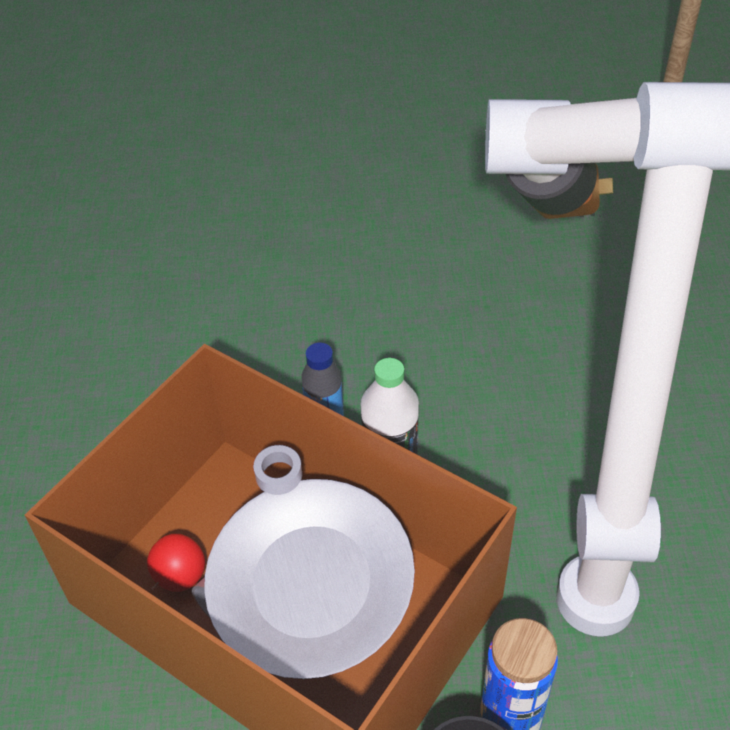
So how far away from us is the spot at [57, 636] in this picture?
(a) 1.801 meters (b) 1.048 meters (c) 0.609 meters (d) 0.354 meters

(b) 1.048 meters

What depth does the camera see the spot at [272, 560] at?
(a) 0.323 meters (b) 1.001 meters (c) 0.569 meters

(b) 1.001 meters

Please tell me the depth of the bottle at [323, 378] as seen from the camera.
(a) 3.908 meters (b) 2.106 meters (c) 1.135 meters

(c) 1.135 meters

